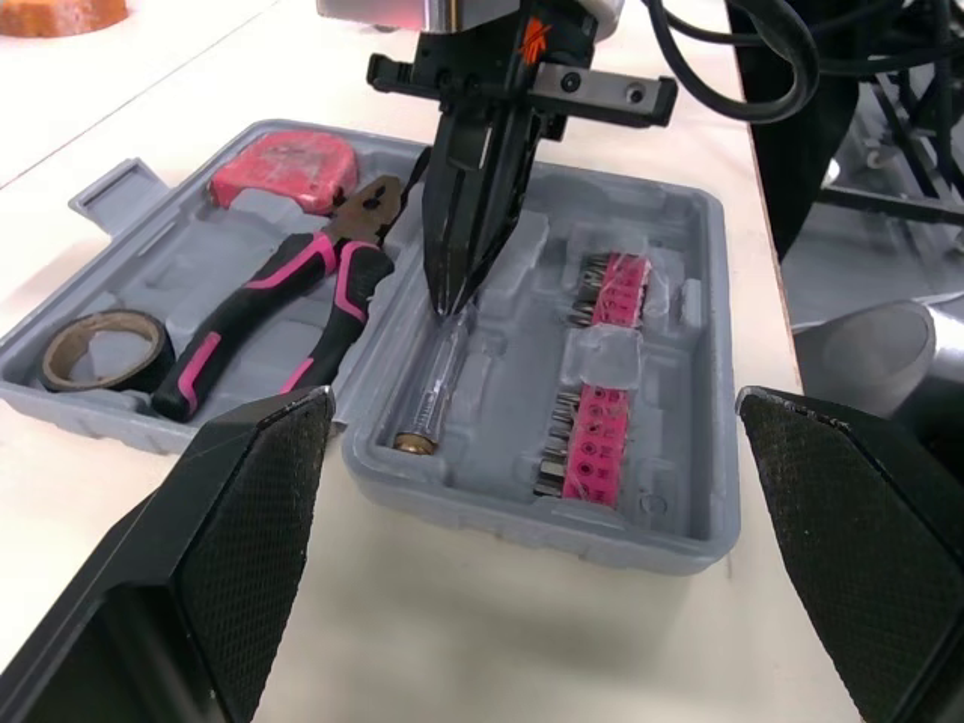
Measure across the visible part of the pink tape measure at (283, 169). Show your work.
True size ~ 6.3 cm
Edge pixels: (225, 164), (357, 176)
Apparent size = sqrt((357 - 225)**2 + (176 - 164)**2) = 133 px
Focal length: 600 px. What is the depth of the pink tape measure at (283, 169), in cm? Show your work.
Depth = focal length * true size / apparent size = 600 * 6.3 / 133 = 28.4 cm
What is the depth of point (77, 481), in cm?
18.7
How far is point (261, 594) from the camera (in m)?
0.072
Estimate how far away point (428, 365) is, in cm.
21.6
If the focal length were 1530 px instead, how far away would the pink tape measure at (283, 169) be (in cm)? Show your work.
Depth = focal length * true size / apparent size = 1530 * 6.3 / 133 = 72.5 cm
